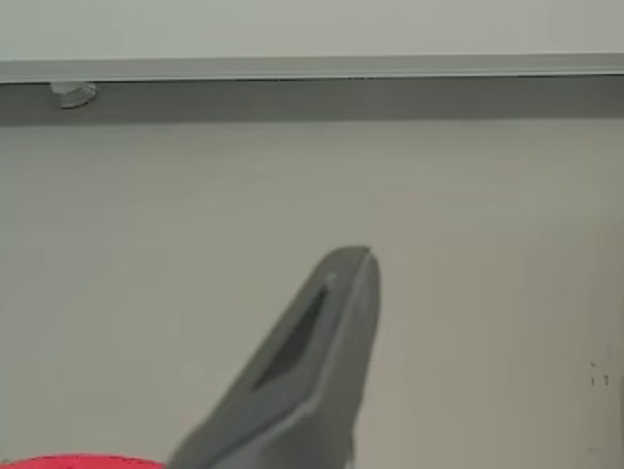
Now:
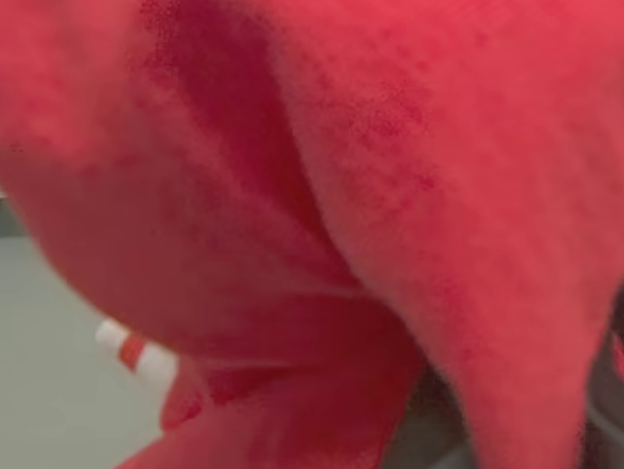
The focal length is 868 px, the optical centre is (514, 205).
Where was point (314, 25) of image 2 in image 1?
moved
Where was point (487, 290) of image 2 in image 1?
moved
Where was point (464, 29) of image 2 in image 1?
moved
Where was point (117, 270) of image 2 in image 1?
moved
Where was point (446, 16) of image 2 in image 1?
moved
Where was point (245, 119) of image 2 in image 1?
moved
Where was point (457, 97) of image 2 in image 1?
moved
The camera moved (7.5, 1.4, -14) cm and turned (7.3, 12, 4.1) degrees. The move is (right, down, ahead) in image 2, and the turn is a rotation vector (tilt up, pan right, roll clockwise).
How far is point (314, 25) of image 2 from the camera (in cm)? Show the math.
In image 1: it moved, so can't triangulate
Estimated depth ≈ 7.1 cm
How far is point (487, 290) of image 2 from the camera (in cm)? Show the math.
In image 1: it moved, so can't triangulate
Estimated depth ≈ 7.4 cm
